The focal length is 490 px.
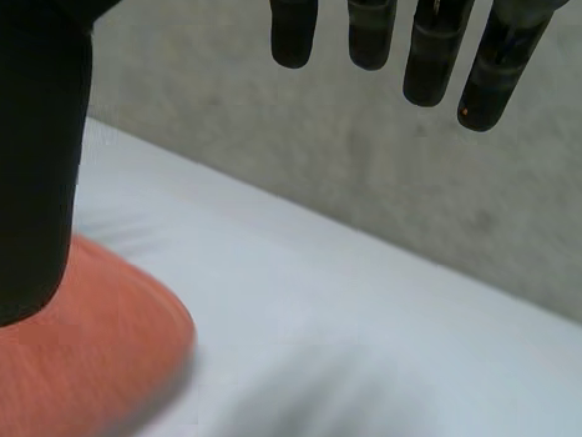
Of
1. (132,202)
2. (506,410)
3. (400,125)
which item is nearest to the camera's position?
(506,410)

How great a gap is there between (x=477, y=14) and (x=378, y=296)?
34.9 centimetres

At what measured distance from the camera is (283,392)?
0.944ft

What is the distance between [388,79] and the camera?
2.070 ft

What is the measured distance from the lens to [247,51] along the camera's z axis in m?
0.713

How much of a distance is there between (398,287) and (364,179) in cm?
20.0

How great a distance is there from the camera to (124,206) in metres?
0.498

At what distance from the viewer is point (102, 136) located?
74.9 centimetres

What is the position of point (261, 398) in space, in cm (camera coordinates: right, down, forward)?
(-1.7, 10.4, 27.7)

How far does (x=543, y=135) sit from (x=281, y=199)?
0.343 metres

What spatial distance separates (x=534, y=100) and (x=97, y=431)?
0.550 metres

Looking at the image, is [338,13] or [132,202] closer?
[132,202]

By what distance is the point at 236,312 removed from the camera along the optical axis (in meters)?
0.360

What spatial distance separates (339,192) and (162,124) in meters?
0.321

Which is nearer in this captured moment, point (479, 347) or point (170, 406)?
point (170, 406)

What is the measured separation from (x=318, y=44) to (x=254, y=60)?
0.099m

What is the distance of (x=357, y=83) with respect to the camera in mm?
650

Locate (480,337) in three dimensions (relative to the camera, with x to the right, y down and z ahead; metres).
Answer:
(0.173, 0.109, 0.449)

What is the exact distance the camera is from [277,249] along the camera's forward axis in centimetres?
51.2

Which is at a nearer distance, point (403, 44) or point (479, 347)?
point (479, 347)

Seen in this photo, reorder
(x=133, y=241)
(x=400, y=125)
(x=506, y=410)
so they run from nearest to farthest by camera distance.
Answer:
(x=506, y=410), (x=133, y=241), (x=400, y=125)

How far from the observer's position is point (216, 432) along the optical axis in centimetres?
24.3

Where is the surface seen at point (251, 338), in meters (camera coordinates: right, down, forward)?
(-0.027, 0.082, 0.333)
